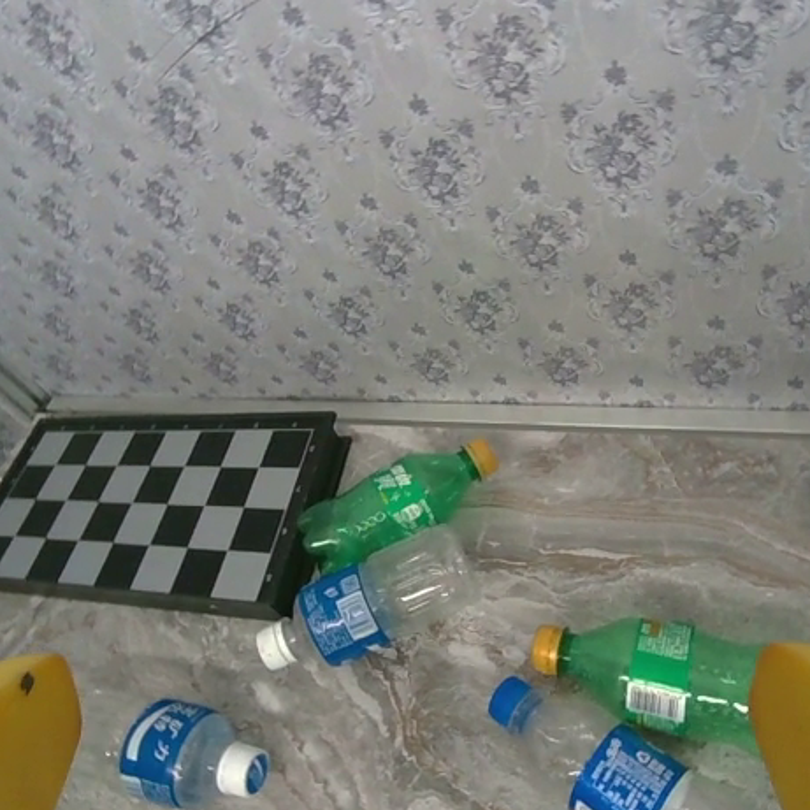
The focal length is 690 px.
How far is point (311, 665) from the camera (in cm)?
51.5
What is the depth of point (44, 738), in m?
0.09
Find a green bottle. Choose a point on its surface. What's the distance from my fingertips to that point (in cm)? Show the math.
Where the fingertips would meet: pixel (414, 682), depth ≈ 9.3 cm
Green bottle: pixel (679, 680), depth ≈ 37.9 cm
Ahead = object depth − fingertip depth = 37.9 − 9.3 = 28.6 cm
Right of the fingertips ≈ 15.0 cm
Down from the fingertips ≈ 10.8 cm
Distance = √(ahead² + right² + down²) = √(28.6² + 15.0² + 10.8²) = 34.1 cm
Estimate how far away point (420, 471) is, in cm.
51.9
